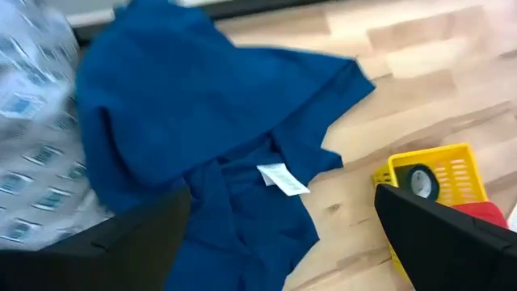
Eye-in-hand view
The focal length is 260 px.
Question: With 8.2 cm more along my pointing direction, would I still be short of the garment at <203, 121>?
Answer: yes

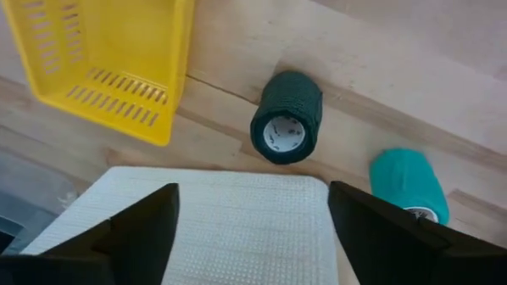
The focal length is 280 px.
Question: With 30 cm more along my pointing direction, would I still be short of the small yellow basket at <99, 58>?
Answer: no

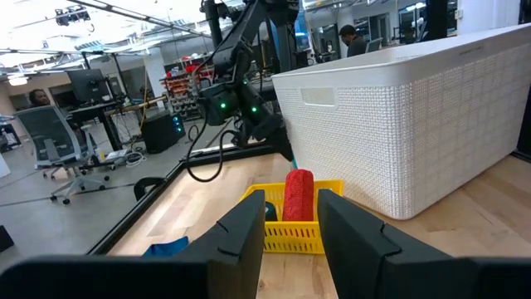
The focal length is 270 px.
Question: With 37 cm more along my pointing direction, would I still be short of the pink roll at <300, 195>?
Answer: no

